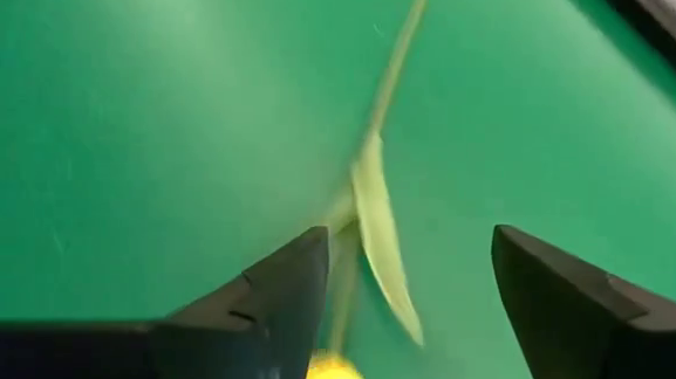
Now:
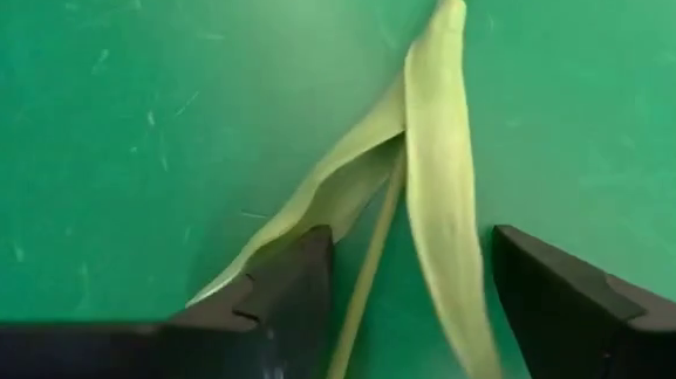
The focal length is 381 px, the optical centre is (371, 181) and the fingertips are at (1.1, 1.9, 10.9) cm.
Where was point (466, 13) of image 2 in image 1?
[384, 142]
